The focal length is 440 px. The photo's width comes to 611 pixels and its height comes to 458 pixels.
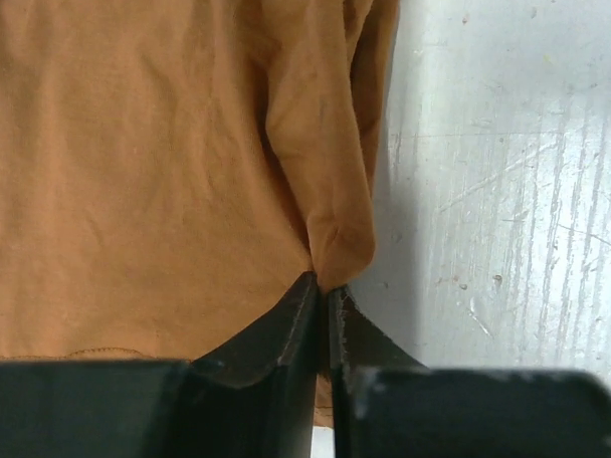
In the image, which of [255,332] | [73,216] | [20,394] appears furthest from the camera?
[73,216]

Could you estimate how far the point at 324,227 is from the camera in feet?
0.463

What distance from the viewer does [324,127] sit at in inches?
5.24

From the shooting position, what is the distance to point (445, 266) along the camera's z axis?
139mm

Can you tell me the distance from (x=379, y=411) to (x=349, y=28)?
12.2 cm

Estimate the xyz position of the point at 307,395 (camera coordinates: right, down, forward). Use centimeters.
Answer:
(0.1, 3.9, 10.1)

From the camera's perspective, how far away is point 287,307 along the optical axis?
110mm

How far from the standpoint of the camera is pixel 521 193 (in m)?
0.128

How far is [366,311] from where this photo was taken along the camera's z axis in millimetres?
149

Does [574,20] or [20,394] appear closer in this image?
[20,394]

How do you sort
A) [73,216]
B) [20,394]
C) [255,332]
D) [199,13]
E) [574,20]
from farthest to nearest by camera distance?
[73,216] → [199,13] → [574,20] → [255,332] → [20,394]

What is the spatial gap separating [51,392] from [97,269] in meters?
0.149

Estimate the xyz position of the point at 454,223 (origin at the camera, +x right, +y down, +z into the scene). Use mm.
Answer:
(48, -2, 135)

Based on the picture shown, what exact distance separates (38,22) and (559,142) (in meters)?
0.179

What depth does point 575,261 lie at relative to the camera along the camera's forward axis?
0.415 ft

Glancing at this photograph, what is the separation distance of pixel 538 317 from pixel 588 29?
0.086 m

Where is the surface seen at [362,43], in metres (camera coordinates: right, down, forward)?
(0.017, -0.056, 0.132)

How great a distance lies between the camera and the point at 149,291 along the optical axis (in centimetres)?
16.7

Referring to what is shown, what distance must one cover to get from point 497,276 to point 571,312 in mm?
25

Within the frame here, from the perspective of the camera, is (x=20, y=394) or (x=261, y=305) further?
(x=261, y=305)

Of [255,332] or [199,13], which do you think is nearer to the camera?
[255,332]

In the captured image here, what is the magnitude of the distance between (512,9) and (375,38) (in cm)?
4.0

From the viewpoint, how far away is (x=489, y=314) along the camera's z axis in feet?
0.450
